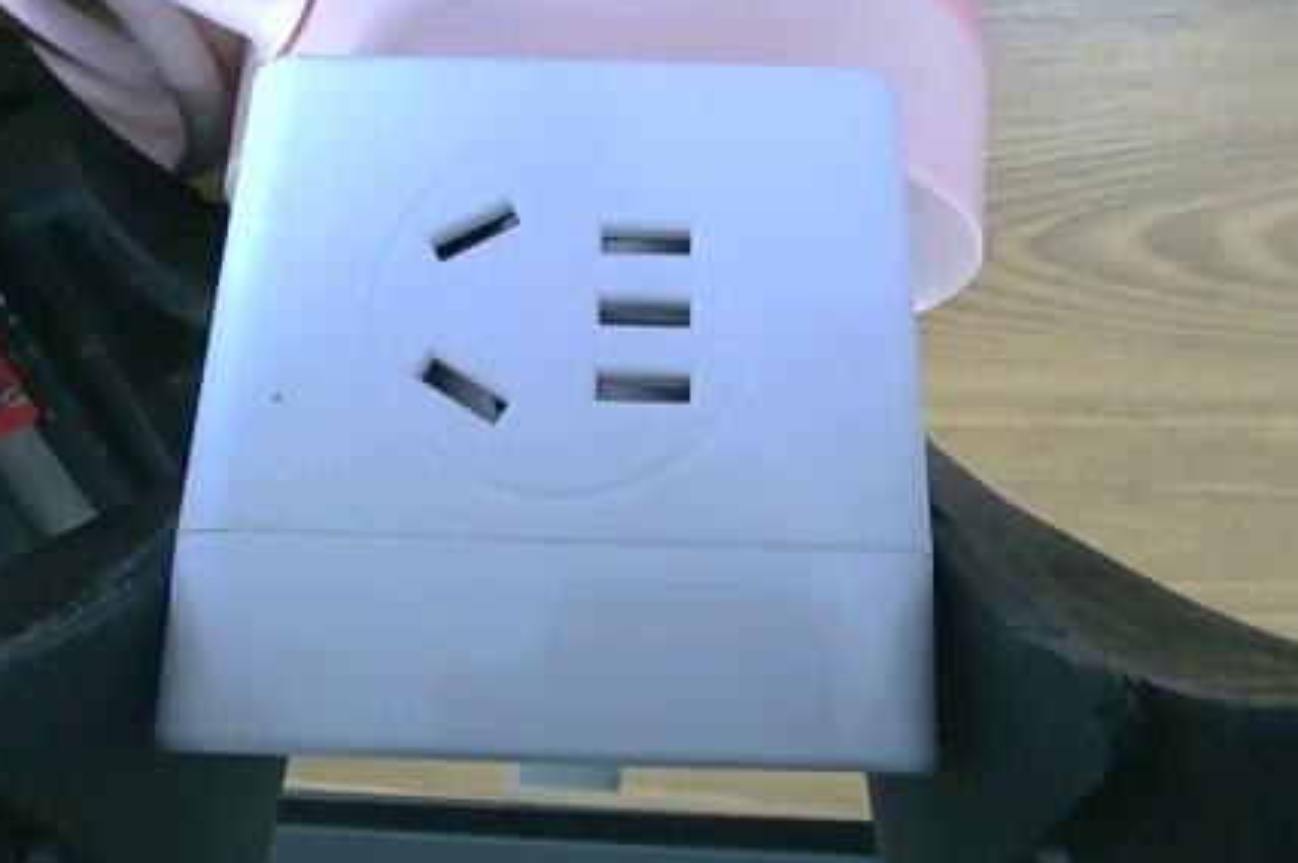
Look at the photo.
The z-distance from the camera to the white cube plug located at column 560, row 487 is 9.4 centimeters.
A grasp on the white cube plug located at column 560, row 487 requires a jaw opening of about 5.8 centimeters.
